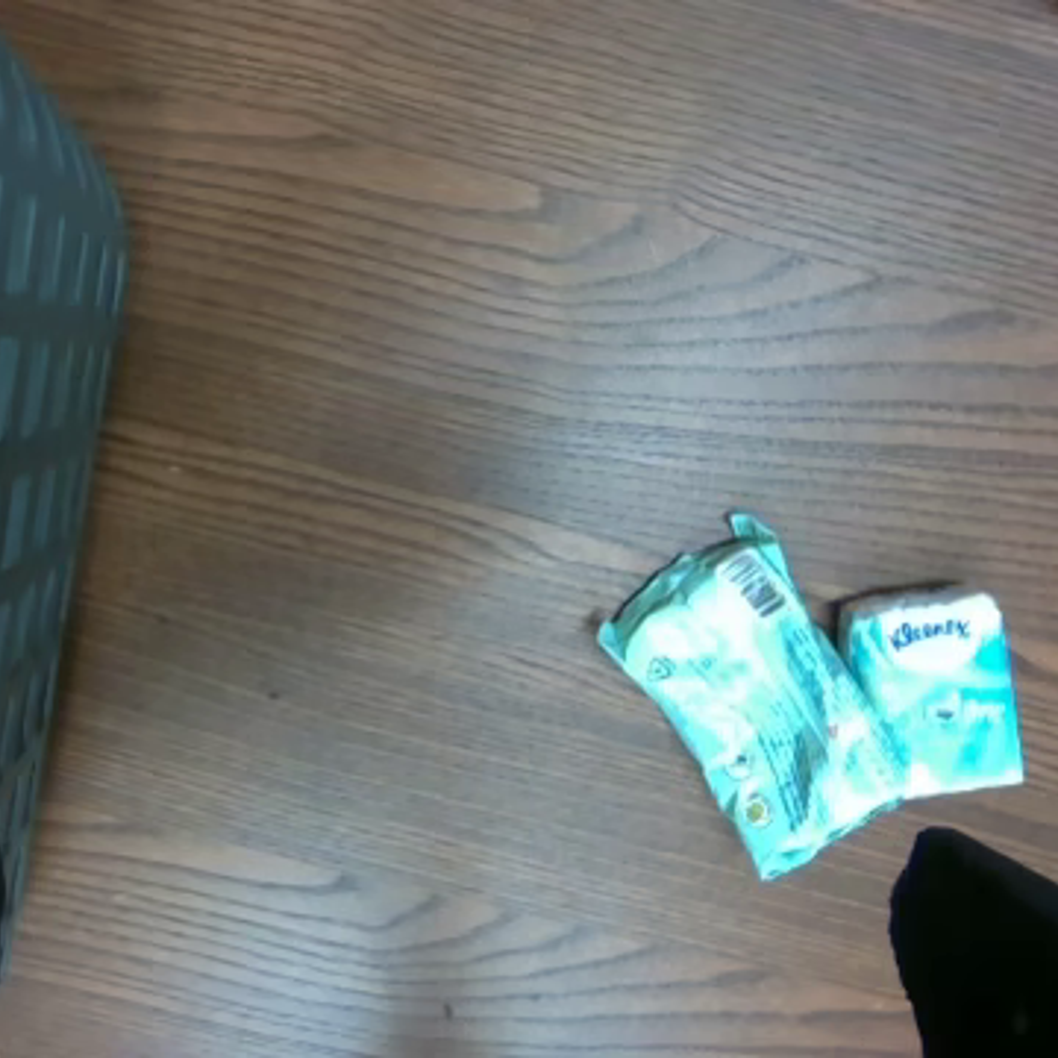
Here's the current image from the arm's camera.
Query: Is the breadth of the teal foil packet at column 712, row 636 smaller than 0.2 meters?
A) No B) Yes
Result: B) Yes
